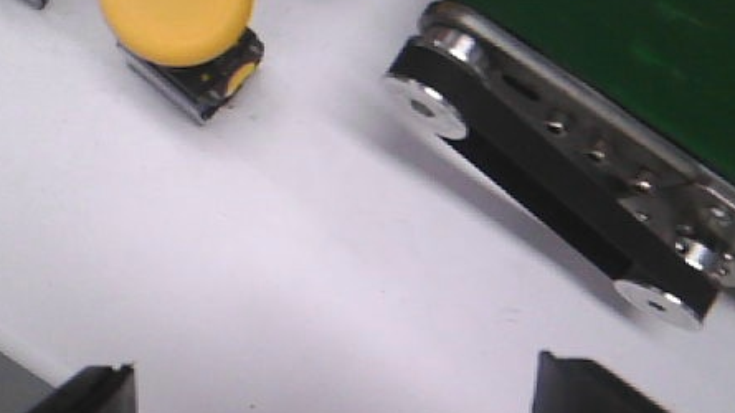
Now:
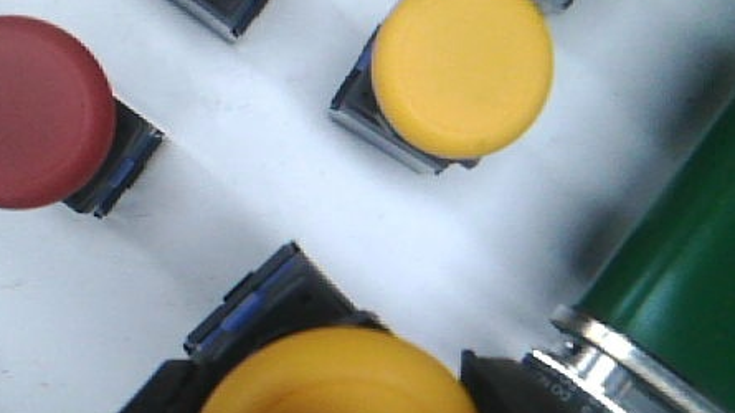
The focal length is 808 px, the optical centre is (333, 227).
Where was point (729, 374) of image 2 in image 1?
[572, 44]
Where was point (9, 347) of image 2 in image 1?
out of view
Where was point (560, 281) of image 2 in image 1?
hidden
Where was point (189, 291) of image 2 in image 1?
[121, 78]
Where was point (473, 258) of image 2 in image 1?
[376, 45]
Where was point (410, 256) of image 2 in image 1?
[320, 45]
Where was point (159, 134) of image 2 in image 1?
out of view
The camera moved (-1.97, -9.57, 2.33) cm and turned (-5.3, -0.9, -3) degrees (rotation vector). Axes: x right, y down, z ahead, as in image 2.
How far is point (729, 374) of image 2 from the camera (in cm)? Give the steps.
Same point in image 1: (572, 44)
Lens distortion: small
Without the rotation = (572, 44) rotated by (5.3, 0.9, 3) degrees = (604, -24)
Shift in y = -24 - 374 = -398 px
Pixels from centre = -24 - 227 = -251 px
Depth = (focal length · move down - pixels from centre · move ahead) / shift = (808 · (-9.57) - (-251) · 2.33) / (-398) = (-7732.56 - (-584.83)) / (-398) = -7147.73 / (-398) = 18.0 cm
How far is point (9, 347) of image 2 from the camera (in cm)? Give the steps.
Same point in image 1: out of view, so can't triangulate
Depth ≈ 23.4 cm
